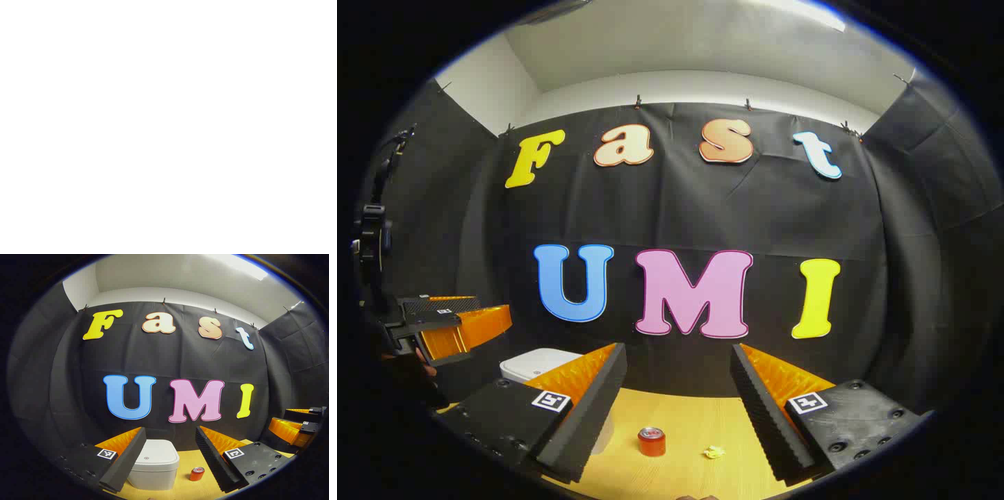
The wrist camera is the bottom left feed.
The spot at (239,385) appears at a camera distance of 646 mm.
Between the spot at (90,375) and the spot at (169,322), the distance is 688 mm.
The vector from the spot at (138,370) to the spot at (209,311) has a length of 786 mm.
Relative to the camera, the spot at (169,322) sits at a depth of 690 mm.
The estimated depth of the spot at (190,382) from the camera is 654 mm.
Measured from the camera, the spot at (176,317) is 697 mm away.
